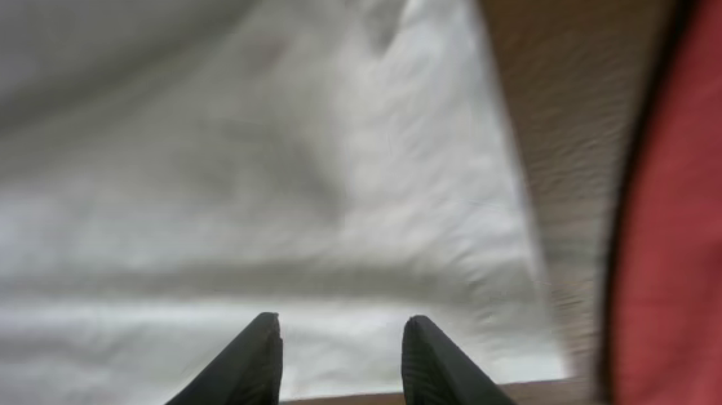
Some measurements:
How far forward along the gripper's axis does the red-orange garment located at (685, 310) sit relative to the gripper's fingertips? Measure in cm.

Approximately 2 cm.

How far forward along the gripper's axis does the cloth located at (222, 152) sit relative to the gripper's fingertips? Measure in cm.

Approximately 5 cm.

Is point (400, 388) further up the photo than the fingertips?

No.

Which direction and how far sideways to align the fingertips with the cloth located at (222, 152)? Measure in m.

0.04 m to the left.

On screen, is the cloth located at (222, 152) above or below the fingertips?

Above.

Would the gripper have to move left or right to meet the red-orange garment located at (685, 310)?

Right.

